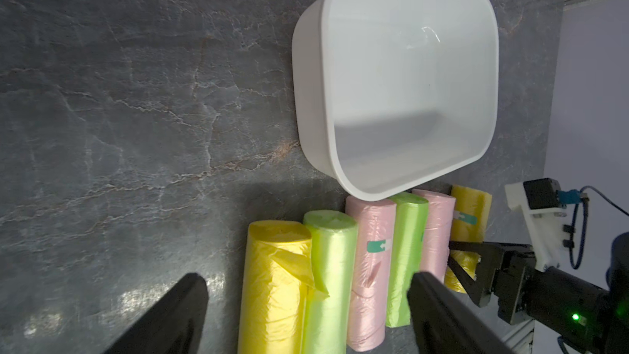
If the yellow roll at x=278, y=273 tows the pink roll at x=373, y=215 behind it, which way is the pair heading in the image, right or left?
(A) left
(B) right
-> (A) left
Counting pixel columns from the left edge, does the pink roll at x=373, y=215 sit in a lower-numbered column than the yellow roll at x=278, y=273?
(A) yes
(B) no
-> (B) no
